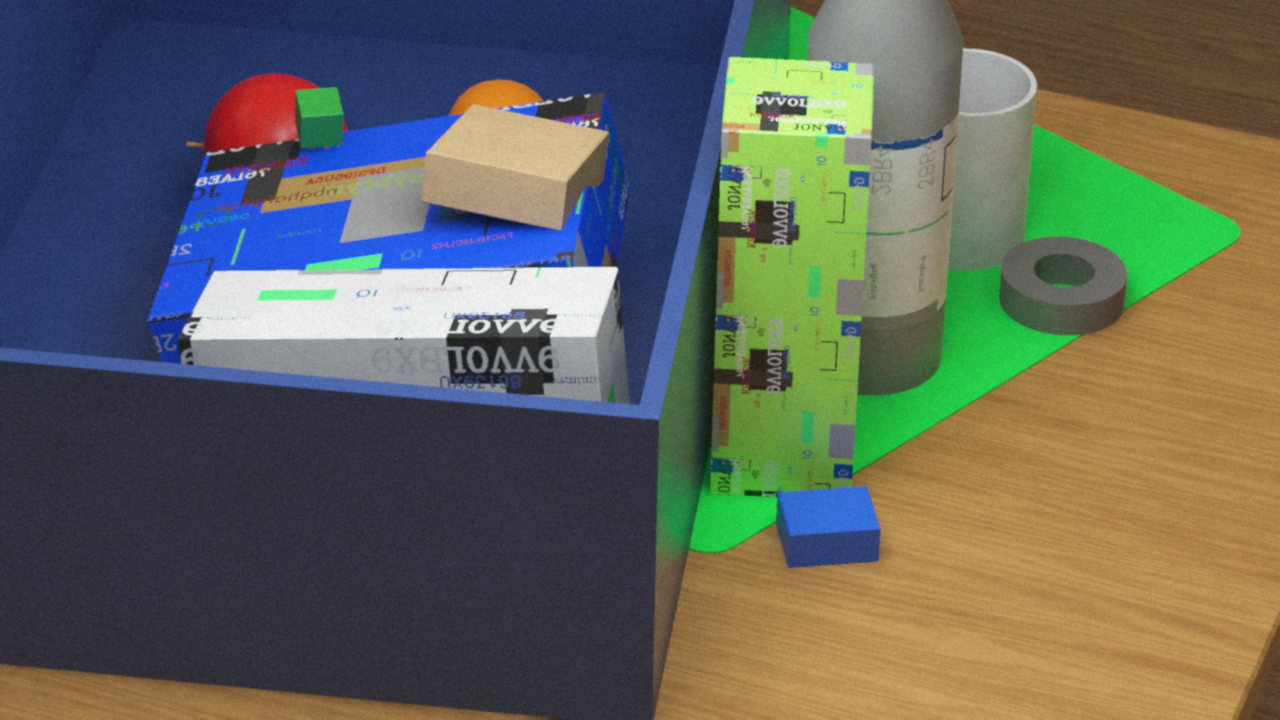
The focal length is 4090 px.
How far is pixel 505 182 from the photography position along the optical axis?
1.950 meters

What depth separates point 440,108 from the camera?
90.23 inches

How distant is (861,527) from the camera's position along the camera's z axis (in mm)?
1945

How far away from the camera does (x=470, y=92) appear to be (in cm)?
219.3

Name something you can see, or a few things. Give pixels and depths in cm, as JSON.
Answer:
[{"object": "box", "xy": [514, 166], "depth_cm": 194.9}]

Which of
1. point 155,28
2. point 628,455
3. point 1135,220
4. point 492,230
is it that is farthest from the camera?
point 155,28

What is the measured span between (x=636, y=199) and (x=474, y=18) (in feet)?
0.620

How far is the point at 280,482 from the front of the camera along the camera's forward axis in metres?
1.799

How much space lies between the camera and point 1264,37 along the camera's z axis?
13.264 ft

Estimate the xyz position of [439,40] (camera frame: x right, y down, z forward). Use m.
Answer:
(-0.115, -0.184, 2.351)

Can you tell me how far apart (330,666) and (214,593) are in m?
0.063

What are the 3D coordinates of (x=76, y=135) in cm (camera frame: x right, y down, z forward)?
(-31.2, -12.4, 226.1)

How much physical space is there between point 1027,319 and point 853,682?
31.2 cm

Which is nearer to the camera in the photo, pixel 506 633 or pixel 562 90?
pixel 506 633

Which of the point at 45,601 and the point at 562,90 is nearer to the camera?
the point at 45,601

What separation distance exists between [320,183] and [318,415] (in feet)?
0.960

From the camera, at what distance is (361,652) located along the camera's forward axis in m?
1.847

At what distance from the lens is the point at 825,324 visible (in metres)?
1.937
